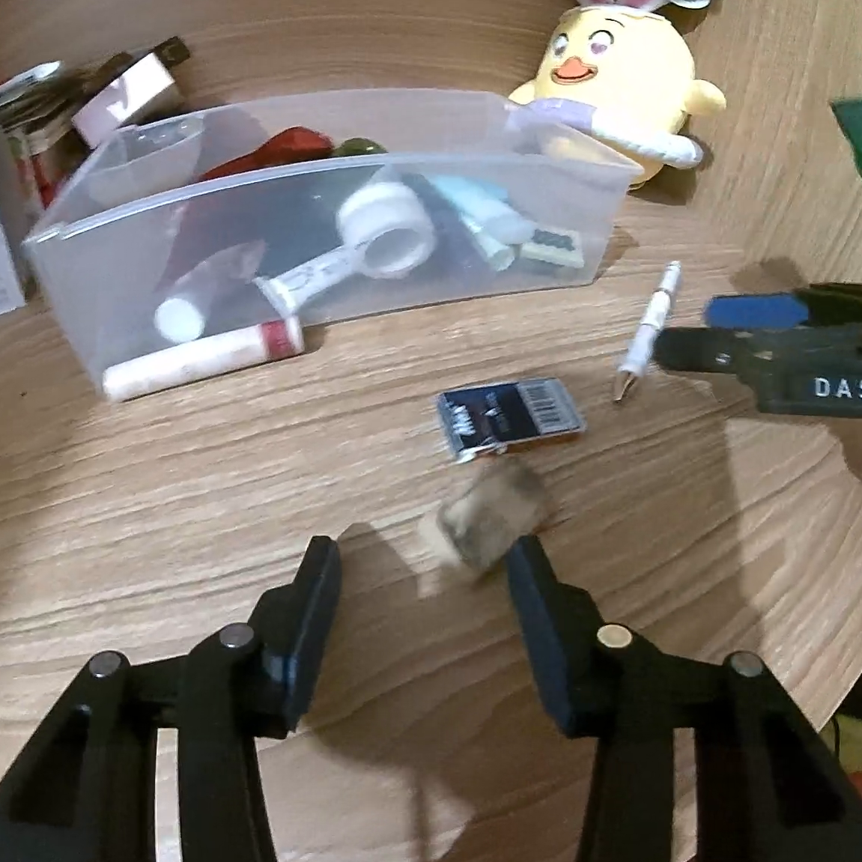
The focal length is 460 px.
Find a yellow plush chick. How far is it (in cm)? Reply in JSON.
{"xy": [620, 91], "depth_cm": 25.5}
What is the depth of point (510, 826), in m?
0.09
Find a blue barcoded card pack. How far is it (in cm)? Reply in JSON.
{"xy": [511, 417], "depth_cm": 16.0}
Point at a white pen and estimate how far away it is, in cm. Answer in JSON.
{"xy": [650, 327], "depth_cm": 19.8}
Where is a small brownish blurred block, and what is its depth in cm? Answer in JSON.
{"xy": [489, 522], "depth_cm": 13.1}
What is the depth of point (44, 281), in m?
0.11
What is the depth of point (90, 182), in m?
0.15
